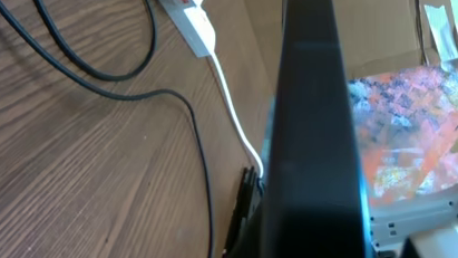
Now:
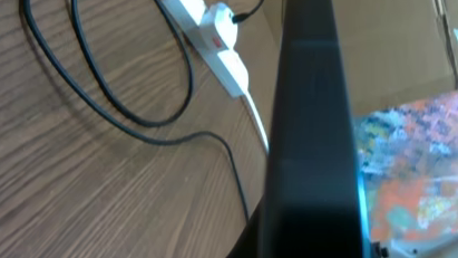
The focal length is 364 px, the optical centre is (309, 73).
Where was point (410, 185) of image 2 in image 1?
[370, 155]
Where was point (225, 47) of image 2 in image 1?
[192, 4]
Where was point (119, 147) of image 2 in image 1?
[72, 100]
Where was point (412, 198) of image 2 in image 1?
[371, 167]
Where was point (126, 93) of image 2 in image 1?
[81, 43]
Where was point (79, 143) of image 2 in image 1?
[25, 92]
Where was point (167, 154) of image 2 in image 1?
[125, 110]
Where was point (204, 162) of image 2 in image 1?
[165, 121]
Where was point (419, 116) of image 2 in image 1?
[384, 89]
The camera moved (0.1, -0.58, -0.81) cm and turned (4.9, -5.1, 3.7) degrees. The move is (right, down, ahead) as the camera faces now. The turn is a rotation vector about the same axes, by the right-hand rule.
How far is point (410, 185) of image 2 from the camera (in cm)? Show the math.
Match in image 1: (370, 155)
Lens distortion: small
Without the rotation = (370, 155) rotated by (-4.9, 5.1, -3.7) degrees = (412, 185)
Parallax in x = 412 - 410 = 2 px, too small to triangulate
Estimated depth ≈ 113.9 cm
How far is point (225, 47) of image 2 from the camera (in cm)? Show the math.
Match in image 1: (192, 4)
Lens distortion: small
Without the rotation = (192, 4) rotated by (-4.9, 5.1, -3.7) degrees = (225, 43)
Parallax in y = 43 - 47 = -4 px, too small to triangulate
Estimated depth ≈ 49.2 cm
